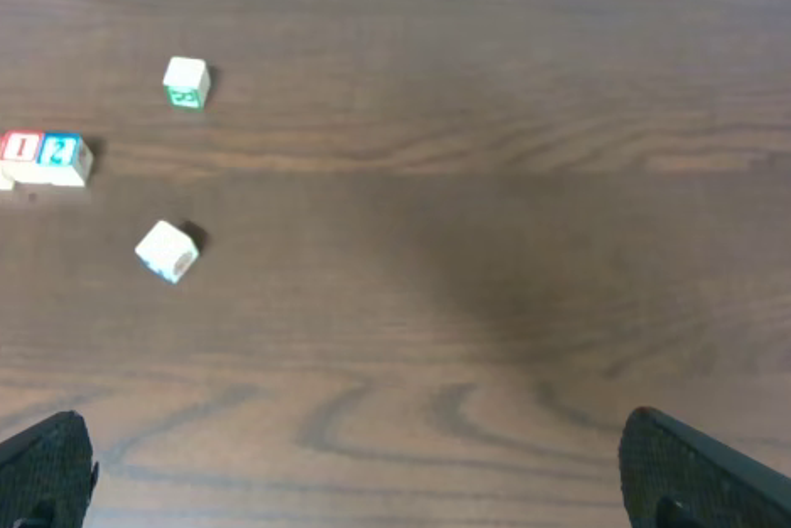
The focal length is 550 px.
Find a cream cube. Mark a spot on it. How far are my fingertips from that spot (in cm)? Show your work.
Where the fingertips would meet: pixel (346, 453), depth ~ 9.5 cm
Cream cube: pixel (167, 248), depth ~ 40.4 cm
Ahead = object depth - fingertip depth = 40.4 - 9.5 = 30.9 cm
Right of the fingertips ~ -13.2 cm
Down from the fingertips ~ -3.7 cm
Straight-line distance = sqrt(ahead**2 + right**2 + down**2) = sqrt(30.9**2 + (-13.2)**2 + (-3.7)**2) = 33.8 cm
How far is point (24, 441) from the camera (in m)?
0.083
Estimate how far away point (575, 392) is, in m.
0.399
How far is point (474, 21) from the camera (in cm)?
54.6
